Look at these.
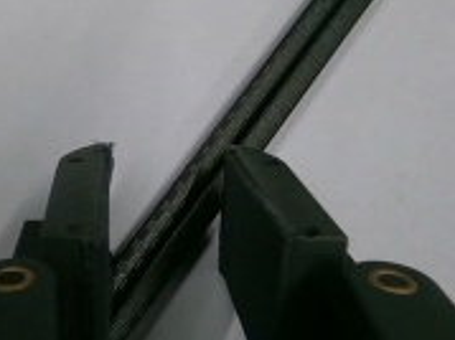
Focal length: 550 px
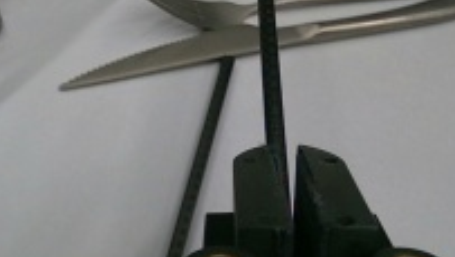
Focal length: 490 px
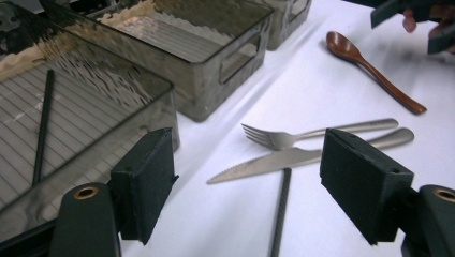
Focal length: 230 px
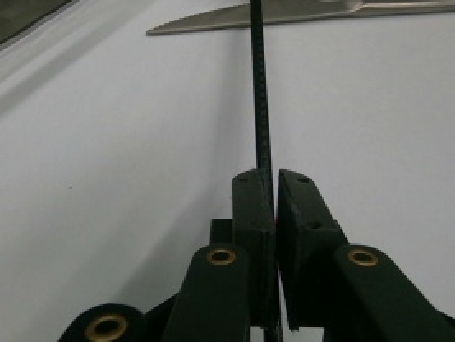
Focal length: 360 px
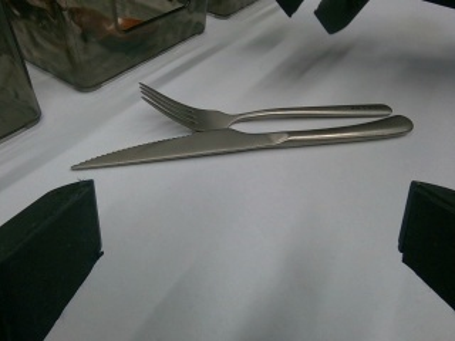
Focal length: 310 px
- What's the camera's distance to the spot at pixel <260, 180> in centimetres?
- Approx. 18.1cm.
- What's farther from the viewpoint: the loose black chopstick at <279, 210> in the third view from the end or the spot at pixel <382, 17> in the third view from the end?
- The spot at pixel <382, 17> in the third view from the end.
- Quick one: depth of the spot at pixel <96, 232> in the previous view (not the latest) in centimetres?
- Approx. 13.7cm.
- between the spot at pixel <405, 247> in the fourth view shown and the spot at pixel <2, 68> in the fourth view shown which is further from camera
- The spot at pixel <2, 68> in the fourth view shown.
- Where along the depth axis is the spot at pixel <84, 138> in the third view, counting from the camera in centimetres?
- Approx. 23.3cm.
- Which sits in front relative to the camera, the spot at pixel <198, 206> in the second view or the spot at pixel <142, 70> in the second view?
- The spot at pixel <198, 206> in the second view.
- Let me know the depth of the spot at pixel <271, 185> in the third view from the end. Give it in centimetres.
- Approx. 21.4cm.
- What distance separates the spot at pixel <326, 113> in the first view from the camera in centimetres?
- Approx. 13.2cm.
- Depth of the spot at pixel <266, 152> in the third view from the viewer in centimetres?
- Approx. 23.6cm.
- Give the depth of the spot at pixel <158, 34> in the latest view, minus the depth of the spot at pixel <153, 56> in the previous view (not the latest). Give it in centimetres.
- 6.1cm.
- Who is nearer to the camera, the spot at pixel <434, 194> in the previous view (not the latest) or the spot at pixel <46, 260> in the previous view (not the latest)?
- The spot at pixel <46, 260> in the previous view (not the latest).
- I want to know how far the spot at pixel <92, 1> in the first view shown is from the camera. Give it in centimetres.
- Approx. 13.1cm.
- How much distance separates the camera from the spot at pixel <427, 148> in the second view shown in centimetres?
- Approx. 21.5cm.
